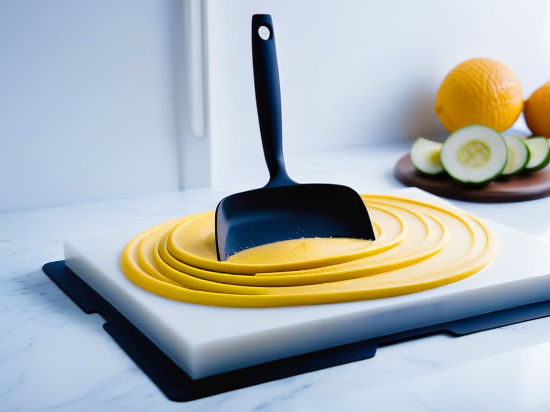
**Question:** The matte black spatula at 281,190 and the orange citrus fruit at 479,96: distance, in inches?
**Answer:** About 15.0 inches

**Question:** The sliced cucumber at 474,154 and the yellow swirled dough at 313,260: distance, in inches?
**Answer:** About 12.7 inches

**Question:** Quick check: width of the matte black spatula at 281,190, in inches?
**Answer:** About 3.9 inches

